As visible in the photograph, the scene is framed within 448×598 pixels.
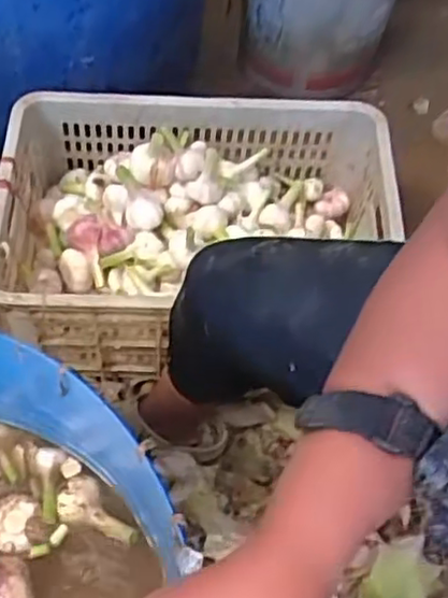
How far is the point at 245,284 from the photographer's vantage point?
0.684 meters

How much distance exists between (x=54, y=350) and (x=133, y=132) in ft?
1.180

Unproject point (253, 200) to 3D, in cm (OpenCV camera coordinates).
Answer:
(4.1, -14.6, 109.9)

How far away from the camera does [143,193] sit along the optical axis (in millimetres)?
1050

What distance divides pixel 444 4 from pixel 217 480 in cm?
116.2

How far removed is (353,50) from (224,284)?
820mm

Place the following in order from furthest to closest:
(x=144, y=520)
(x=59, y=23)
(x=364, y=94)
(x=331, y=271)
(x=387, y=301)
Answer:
(x=364, y=94) > (x=59, y=23) > (x=144, y=520) > (x=331, y=271) > (x=387, y=301)

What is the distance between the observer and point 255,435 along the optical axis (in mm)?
1075

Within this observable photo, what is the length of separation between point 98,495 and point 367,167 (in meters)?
0.611

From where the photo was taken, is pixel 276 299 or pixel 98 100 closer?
pixel 276 299

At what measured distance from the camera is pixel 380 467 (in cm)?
34.2

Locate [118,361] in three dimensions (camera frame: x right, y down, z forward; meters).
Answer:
(-0.156, 0.094, 1.050)

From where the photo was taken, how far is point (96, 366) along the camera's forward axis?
1058 millimetres

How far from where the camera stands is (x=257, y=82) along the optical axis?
57.24 inches

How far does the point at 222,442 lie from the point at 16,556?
0.380 metres

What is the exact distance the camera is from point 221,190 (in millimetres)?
1058

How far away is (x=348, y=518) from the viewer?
324 millimetres

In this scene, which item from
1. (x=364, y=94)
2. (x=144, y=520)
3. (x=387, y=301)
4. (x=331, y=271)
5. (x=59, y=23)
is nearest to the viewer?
(x=387, y=301)

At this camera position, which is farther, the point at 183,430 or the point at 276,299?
the point at 183,430

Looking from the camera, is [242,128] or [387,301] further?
[242,128]

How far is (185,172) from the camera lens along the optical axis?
1064 millimetres

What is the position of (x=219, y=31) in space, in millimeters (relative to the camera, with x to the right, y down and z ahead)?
(-12, -528, 1472)

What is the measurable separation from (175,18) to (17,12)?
261mm
